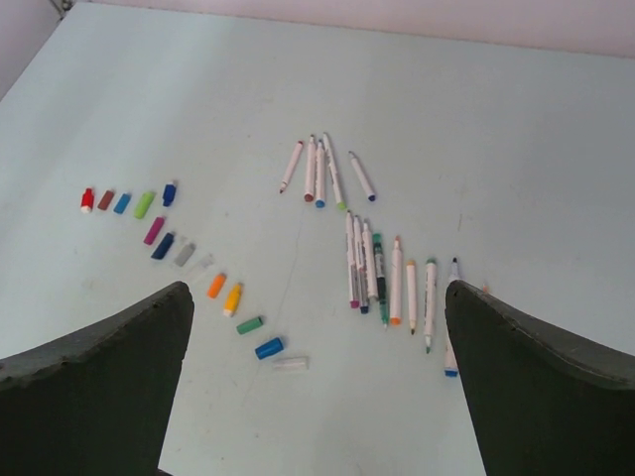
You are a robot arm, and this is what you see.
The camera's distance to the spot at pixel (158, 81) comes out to 29.3 inches.
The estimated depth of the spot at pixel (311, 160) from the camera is 23.9 inches.
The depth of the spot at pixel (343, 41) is 27.6 inches.
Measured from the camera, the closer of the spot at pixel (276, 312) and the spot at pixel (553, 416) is the spot at pixel (553, 416).
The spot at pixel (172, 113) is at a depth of 27.8 inches.
